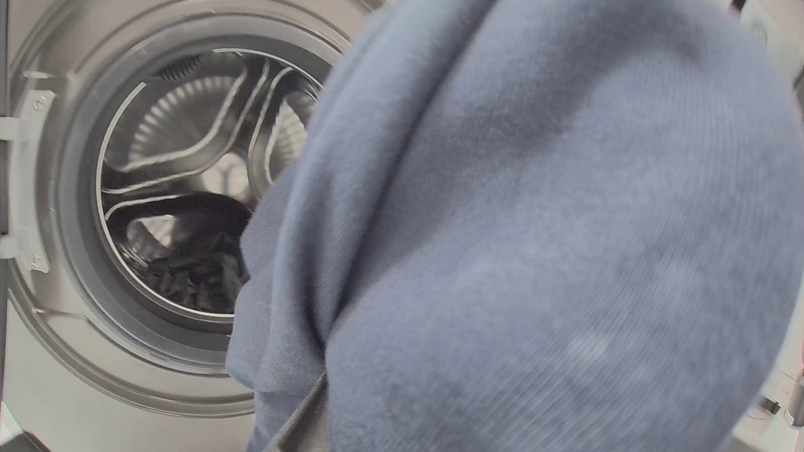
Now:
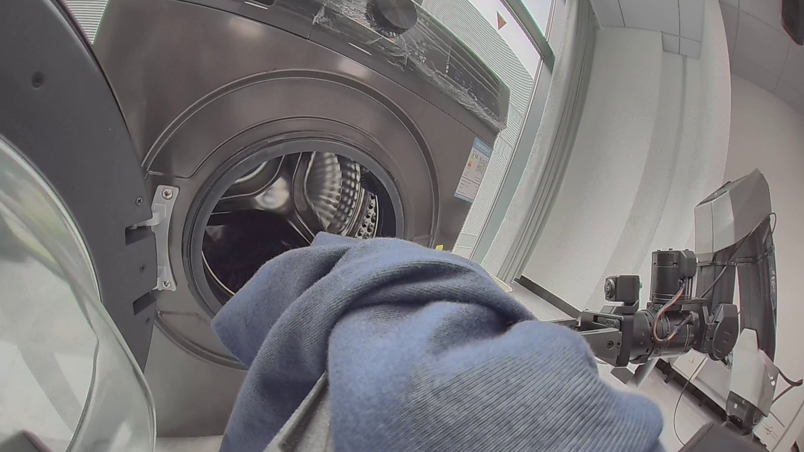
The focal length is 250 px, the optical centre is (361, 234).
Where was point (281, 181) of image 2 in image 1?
[236, 159]
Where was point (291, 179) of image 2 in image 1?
[248, 152]
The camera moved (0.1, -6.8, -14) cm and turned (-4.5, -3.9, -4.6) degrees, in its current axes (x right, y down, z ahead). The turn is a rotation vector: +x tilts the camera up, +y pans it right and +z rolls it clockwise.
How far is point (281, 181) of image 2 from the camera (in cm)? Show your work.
Same point in image 1: (236, 159)
Lens distortion: too large to triangulate
Depth by eye ≈ 54.1 cm
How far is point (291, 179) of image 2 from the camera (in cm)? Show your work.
Same point in image 1: (248, 152)
Lens distortion: too large to triangulate
Depth by eye ≈ 55.0 cm
